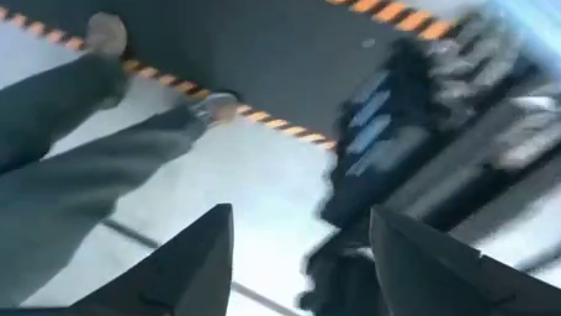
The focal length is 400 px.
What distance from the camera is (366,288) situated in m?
0.311

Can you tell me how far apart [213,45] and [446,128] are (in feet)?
3.193

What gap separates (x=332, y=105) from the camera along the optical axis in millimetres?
1203

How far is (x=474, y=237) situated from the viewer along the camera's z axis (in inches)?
11.36

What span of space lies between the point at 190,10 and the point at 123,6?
0.658ft

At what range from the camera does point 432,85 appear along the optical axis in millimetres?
331

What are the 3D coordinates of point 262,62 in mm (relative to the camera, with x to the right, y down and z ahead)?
(-54, -276, 1150)

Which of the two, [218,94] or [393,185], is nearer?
[393,185]

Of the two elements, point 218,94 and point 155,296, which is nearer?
point 155,296

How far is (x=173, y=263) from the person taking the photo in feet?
0.235

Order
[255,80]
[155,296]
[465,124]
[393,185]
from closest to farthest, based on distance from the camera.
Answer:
[155,296], [465,124], [393,185], [255,80]

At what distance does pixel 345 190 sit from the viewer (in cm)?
32.7

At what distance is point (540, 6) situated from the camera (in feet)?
0.530

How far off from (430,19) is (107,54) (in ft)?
2.961

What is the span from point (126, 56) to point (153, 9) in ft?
0.630

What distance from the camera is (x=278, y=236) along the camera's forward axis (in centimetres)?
157.5

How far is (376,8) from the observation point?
1.011m

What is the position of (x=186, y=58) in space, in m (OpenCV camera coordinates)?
(-0.279, -0.296, 1.181)

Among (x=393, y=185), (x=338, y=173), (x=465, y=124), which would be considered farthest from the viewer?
(x=338, y=173)

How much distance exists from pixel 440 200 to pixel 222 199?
128.0 centimetres

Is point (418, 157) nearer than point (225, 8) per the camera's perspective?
Yes

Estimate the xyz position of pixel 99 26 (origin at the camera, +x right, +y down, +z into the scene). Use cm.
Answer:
(-51.9, -37.7, 112.7)

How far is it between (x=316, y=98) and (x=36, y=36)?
902 mm
